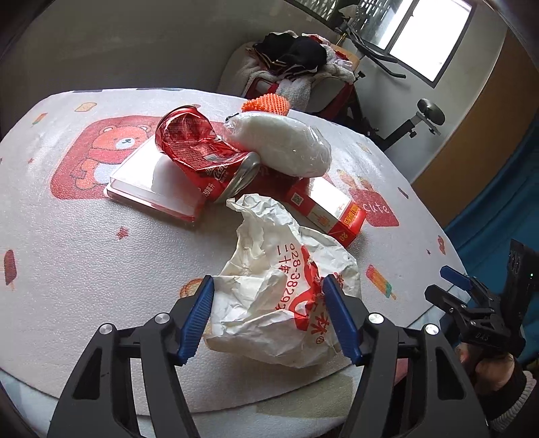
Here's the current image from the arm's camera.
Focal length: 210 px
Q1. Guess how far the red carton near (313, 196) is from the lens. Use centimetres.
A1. roughly 21.7 centimetres

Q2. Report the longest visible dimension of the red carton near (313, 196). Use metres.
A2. roughly 0.087 metres

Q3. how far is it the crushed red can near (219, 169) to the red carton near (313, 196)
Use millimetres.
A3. roughly 109 millimetres

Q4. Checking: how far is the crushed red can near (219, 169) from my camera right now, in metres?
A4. roughly 0.149 metres

